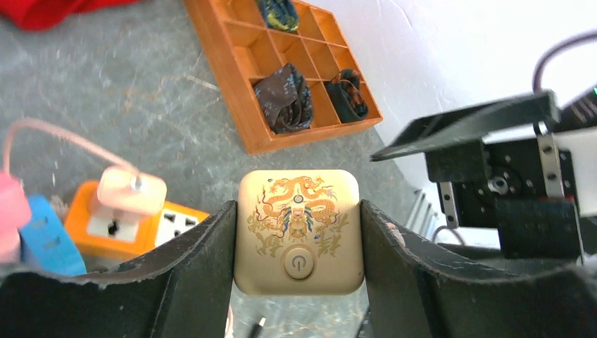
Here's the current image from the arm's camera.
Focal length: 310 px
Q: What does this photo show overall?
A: Two dark gripper fingers hold a cream, rounded block with an orange ornate pattern above a grey surface. Nearby are an orange-brown tray divided into compartments with a few dark items inside, and some colourful objects on the left. A black mechanical device stands on the right.
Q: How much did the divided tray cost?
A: The photo can't tell us what the tray cost.
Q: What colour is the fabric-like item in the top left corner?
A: Red
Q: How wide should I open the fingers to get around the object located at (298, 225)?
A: 5.5 centimeters
